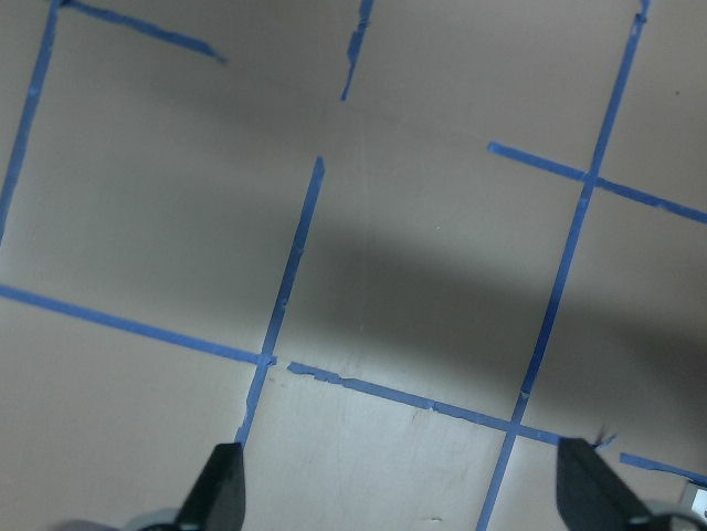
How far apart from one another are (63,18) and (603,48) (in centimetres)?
46.6

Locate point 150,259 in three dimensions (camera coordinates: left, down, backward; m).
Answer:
(0.176, -0.004, -0.434)

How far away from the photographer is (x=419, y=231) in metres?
0.456

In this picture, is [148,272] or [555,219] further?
[555,219]

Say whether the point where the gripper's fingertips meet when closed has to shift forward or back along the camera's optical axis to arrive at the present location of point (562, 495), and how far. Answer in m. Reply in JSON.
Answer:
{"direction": "back", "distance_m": 0.019}

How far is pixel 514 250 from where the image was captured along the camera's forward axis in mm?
467

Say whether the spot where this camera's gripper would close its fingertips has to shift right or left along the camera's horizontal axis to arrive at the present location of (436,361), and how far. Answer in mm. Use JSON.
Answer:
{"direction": "right", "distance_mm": 60}

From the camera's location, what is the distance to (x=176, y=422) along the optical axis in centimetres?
44.5

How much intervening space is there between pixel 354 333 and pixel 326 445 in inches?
4.10

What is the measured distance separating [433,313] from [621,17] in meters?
0.320

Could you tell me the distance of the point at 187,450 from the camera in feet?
1.469

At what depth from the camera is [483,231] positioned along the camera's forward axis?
0.463m

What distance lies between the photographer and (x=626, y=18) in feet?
1.523

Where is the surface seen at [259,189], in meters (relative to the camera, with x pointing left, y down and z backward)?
(0.085, -0.064, -0.440)

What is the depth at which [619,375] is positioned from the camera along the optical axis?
48.6 centimetres

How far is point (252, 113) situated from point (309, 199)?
0.087 metres

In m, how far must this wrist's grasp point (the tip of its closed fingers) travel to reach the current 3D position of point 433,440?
0.332

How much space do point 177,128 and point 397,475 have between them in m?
0.362

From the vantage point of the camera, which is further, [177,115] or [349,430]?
[349,430]

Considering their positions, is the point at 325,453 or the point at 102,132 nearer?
the point at 102,132

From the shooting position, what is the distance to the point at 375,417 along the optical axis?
0.464 metres

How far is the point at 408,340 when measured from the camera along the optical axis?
46.2cm

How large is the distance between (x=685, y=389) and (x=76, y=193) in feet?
1.921

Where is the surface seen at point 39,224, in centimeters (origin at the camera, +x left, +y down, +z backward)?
(26.5, -3.4, -42.4)

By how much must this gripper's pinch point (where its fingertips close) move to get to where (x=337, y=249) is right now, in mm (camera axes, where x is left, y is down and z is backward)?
(30, -72, -290)
